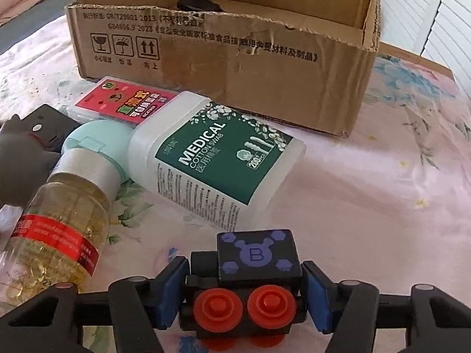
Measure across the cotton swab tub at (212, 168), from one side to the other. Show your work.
Actual size ≈ 6.3 cm
Opposite edges: (182, 207), (236, 110)
Size in pixels = √((236 − 182)² + (207 − 110)²) = 111 px
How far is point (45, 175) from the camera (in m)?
0.172
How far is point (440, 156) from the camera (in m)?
0.241
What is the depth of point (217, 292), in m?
0.106
